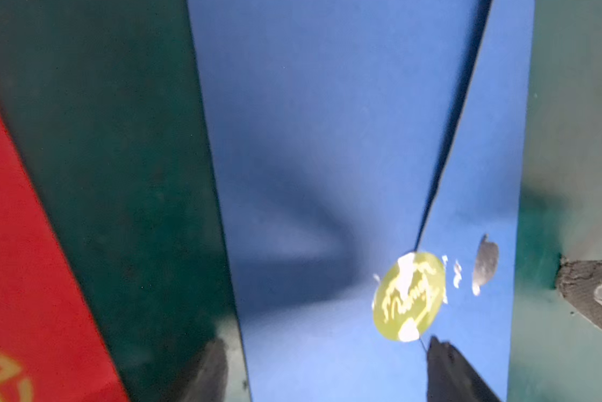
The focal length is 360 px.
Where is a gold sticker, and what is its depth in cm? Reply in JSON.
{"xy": [412, 288], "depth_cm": 12.3}
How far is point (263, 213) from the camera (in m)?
0.093
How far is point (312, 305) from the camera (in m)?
0.106
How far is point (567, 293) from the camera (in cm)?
16.2
